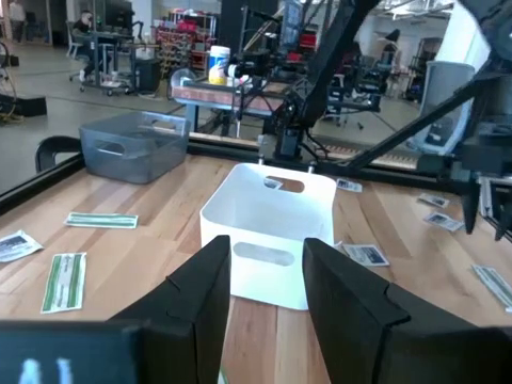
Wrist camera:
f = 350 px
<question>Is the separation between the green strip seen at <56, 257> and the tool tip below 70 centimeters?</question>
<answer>yes</answer>
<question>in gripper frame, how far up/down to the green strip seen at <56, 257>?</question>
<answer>down: 13.9 centimeters</answer>
